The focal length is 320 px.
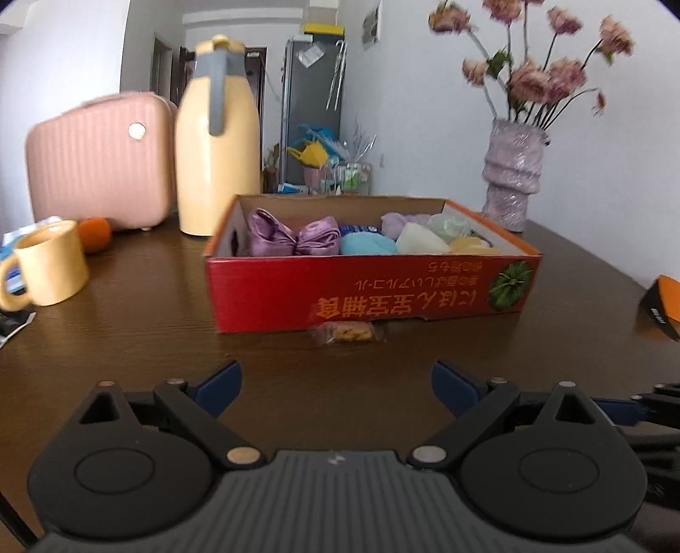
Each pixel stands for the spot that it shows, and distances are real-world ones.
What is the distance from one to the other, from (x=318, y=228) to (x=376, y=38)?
2.07 m

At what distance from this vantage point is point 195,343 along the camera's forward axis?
23.9cm

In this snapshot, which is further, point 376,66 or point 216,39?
point 376,66

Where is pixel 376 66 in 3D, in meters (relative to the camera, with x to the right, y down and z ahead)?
(0.255, -1.477, 1.768)

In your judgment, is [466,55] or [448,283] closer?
[448,283]

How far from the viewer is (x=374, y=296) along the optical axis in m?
0.26

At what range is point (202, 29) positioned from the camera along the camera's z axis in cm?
300.4

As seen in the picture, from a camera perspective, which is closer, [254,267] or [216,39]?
[254,267]

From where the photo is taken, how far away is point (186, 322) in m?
0.26

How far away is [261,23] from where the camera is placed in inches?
124.43

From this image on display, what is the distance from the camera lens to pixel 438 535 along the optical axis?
37 millimetres

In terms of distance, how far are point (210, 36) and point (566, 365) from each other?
4.92 metres

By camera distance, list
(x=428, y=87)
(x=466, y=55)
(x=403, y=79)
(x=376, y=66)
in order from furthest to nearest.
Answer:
(x=376, y=66) → (x=403, y=79) → (x=428, y=87) → (x=466, y=55)

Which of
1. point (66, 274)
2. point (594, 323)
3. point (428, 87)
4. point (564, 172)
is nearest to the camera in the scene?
point (66, 274)

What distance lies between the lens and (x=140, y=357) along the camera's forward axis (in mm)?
214

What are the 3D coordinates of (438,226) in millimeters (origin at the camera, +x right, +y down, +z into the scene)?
(126, -75, 385)

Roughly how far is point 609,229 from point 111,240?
3.230 ft

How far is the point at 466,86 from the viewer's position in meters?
0.97

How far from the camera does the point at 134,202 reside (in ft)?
1.40

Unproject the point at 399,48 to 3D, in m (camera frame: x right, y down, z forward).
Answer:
(0.346, -1.338, 1.412)

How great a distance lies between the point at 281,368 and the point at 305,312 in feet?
0.17

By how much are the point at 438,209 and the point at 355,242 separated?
0.20 meters

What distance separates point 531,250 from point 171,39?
4.29 meters
